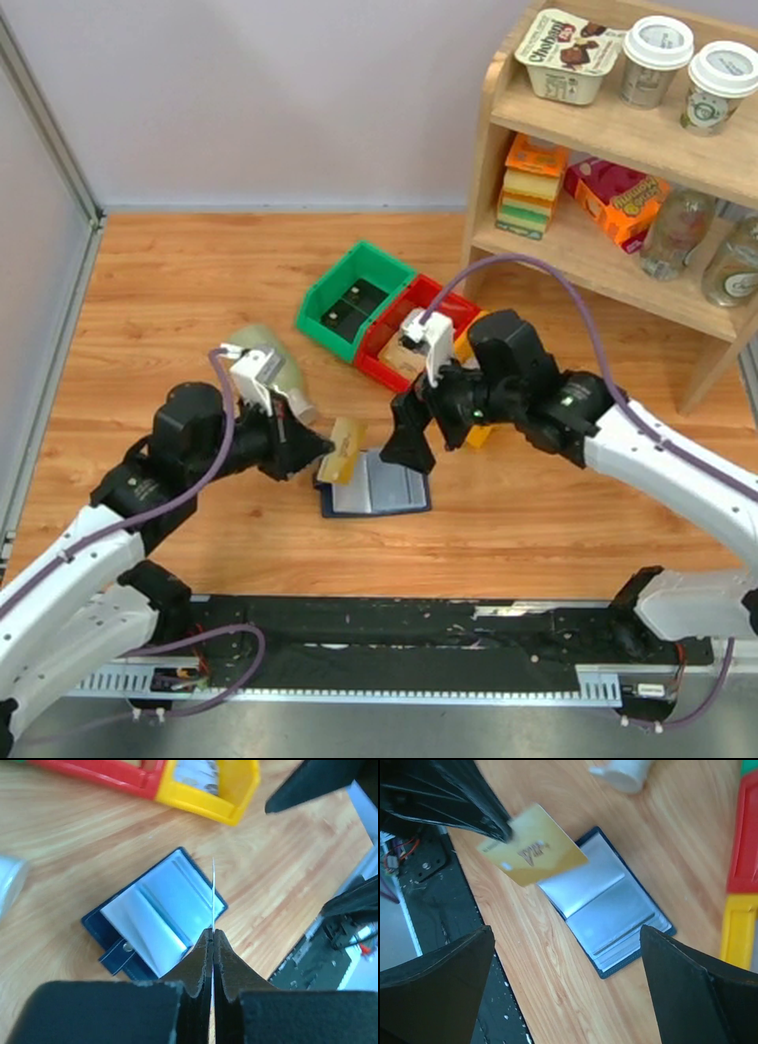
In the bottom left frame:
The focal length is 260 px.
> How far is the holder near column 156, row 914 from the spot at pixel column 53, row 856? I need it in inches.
Approx. 4.5 inches.
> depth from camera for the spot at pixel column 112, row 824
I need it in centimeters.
Approx. 30.2 centimeters.
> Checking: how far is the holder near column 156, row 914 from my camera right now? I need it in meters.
Approx. 0.288 meters.
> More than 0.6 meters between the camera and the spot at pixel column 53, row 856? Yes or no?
No.
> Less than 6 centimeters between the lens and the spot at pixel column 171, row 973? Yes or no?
No.
